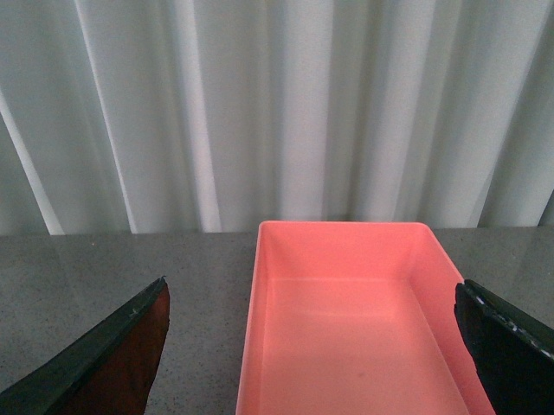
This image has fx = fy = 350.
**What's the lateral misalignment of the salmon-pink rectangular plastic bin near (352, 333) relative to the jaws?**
right 90 millimeters

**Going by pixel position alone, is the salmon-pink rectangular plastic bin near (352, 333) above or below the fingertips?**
below

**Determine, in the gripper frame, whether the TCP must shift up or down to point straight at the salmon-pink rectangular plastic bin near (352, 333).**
down

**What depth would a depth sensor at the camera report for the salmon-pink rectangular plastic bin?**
about 448 millimeters

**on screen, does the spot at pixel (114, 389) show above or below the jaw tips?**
below

